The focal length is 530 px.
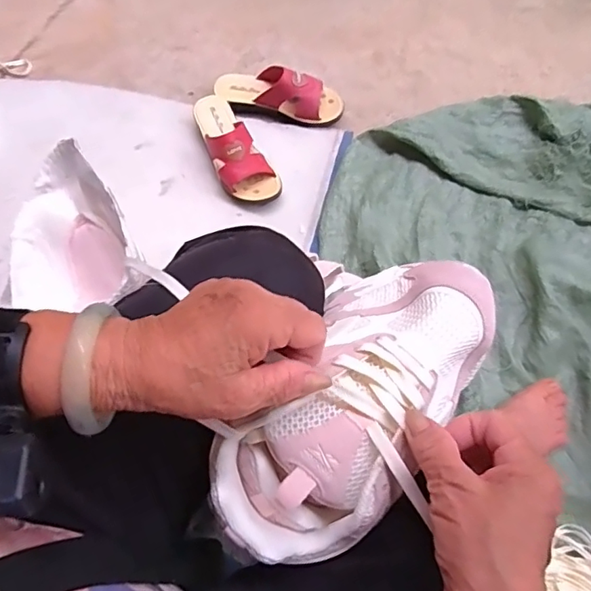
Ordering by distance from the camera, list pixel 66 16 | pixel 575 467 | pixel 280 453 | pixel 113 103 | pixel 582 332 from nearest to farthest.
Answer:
pixel 280 453 → pixel 575 467 → pixel 582 332 → pixel 113 103 → pixel 66 16

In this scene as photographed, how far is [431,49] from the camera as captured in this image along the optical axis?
1.002m

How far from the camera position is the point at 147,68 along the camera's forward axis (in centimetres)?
102.6

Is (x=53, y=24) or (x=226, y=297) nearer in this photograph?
(x=226, y=297)

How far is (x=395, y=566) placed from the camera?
0.997 ft

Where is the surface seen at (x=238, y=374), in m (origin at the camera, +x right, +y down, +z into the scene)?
(-0.029, 0.039, 0.263)

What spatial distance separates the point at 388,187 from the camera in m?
0.887

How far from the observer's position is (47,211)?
51.0cm

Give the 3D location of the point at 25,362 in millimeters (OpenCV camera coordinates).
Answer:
(-127, 31, 248)

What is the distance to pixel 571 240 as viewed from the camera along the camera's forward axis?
829 mm

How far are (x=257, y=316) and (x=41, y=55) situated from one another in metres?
1.027

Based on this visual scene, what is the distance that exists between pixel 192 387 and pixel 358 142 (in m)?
0.739

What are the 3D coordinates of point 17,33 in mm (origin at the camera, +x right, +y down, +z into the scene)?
(-552, -520, 1049)

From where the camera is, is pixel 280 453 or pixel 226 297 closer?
pixel 226 297

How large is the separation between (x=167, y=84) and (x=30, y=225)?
0.612 m

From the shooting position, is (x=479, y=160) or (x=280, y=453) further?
(x=479, y=160)

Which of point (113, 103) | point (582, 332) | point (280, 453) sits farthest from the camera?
point (113, 103)

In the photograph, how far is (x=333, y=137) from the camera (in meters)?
0.932

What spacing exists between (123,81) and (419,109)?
0.566 m

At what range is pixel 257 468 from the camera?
1.052ft

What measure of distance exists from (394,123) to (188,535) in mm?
754

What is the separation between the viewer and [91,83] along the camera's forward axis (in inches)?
40.11

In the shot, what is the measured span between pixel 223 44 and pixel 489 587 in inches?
40.91
